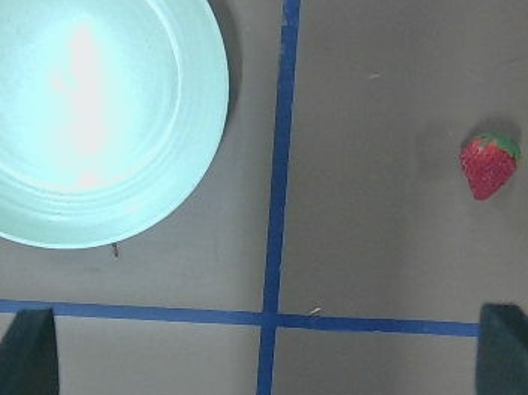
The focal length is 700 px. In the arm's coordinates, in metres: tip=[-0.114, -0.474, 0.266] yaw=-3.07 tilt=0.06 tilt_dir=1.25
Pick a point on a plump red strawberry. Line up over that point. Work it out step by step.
Plump red strawberry: at (491, 154)
Going straight down, the gripper lands at: (254, 100)
Error right in the image ≈ 0.132 m
Error up in the image ≈ -0.029 m
Image right, in the arm's axes = (cos(yaw), sin(yaw)) = (cos(-3.07), sin(-3.07)) = (-0.997, -0.072)
Image up, in the arm's axes = (-sin(yaw), cos(yaw)) = (0.072, -0.997)
Move = error right * image right + error up * image up = 0.132 * (-0.997, -0.072) + (-0.029) * (0.072, -0.997) = (-0.134, 0.019) m
Target = tip + move = (-0.114, -0.474) + (-0.134, 0.019) = (-0.248, -0.455) m
Length of the move = sqrt((-0.134)^2 + 0.019^2) = 0.135 m
Lined up before the move (within 0.02 m)? 0.135 >= 0.02, so no
